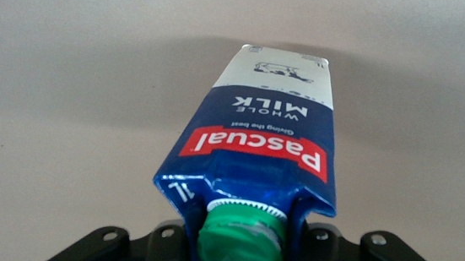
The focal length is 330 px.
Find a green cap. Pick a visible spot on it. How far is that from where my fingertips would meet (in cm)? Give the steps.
Where the fingertips would meet: at (252, 219), depth ≈ 16.4 cm
Green cap: at (240, 237), depth ≈ 10.6 cm
Forward = object depth - fingertip depth = 10.6 - 16.4 = -5.8 cm
Right of the fingertips ≈ 0.0 cm
Down from the fingertips ≈ -1.6 cm
Straight-line distance = √(forward² + right² + down²) = √((-5.8)² + 0.0² + (-1.6)²) = 6.0 cm
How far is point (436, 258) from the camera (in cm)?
43.3
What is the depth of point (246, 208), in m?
0.11
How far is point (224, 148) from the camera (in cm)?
12.8
